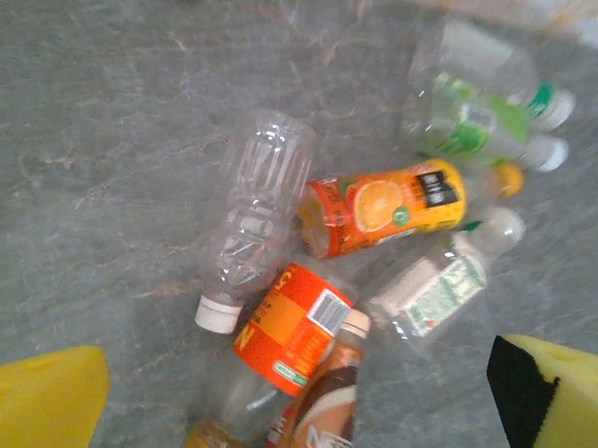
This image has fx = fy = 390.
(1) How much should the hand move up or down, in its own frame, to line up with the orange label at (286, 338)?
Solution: It's 0.118 metres down in the gripper's frame.
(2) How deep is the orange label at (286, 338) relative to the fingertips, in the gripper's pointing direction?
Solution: Still 0.128 metres.
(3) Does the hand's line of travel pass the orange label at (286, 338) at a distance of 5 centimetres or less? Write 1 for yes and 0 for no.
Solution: 0
